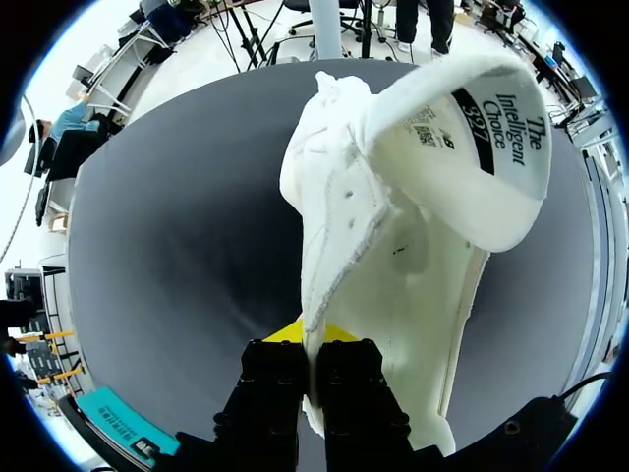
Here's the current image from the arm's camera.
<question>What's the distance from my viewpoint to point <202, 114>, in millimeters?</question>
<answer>It's 235 millimeters away.</answer>
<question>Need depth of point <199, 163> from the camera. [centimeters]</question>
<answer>About 22.5 centimeters from the camera.</answer>
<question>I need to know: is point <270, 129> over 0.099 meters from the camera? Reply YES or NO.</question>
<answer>YES.</answer>
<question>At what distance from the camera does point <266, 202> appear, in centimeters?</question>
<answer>It's 20.7 centimeters away.</answer>
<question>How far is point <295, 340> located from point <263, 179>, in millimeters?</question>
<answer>The distance is about 169 millimeters.</answer>
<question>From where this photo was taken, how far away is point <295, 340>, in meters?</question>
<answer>Around 0.093 meters.</answer>
